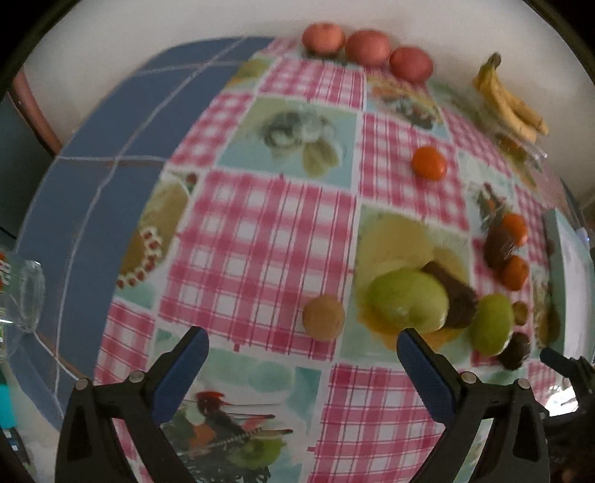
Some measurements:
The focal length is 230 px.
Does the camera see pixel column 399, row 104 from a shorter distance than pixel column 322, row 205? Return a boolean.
False

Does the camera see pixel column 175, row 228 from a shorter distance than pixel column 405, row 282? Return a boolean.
False

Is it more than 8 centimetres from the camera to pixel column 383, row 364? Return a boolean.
True

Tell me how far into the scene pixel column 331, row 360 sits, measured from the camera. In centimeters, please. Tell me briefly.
The camera is 13.4 centimetres from pixel column 331, row 360.

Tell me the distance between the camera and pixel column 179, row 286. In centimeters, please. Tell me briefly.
I'd say 13.8 centimetres.

